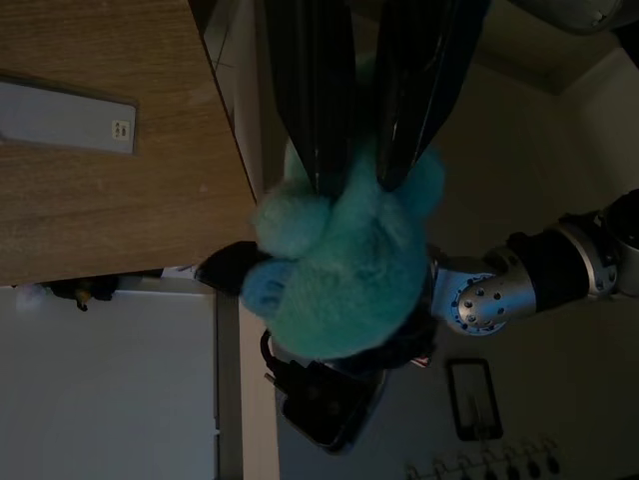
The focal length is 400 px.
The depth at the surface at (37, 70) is 257mm.
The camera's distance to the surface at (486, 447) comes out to 518mm.
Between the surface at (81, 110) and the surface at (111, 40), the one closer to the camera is the surface at (111, 40).
